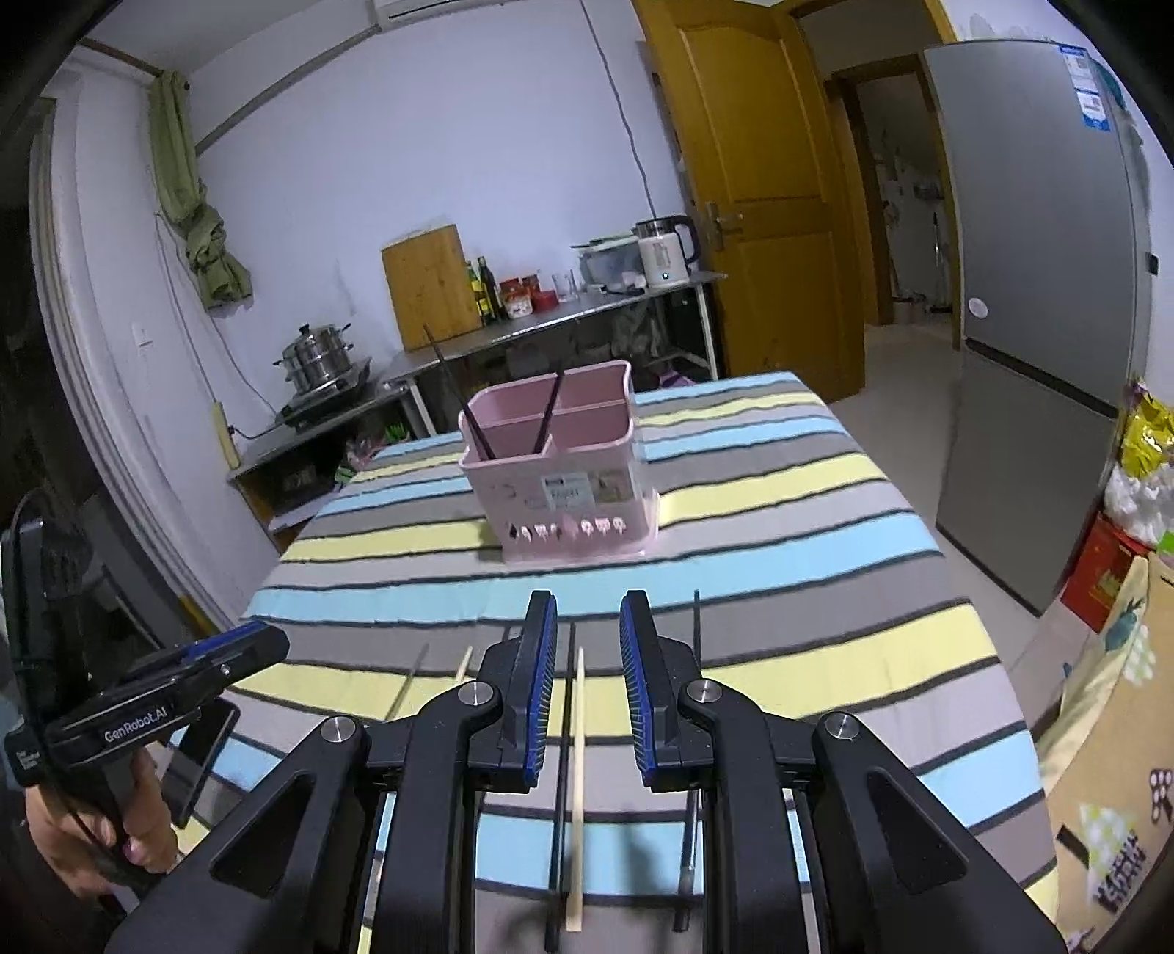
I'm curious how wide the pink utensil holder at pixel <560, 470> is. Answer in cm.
14.3

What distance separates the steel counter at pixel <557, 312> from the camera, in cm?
143.4

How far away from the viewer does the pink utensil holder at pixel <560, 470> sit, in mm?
346

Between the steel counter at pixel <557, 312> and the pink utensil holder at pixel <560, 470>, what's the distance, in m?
1.238

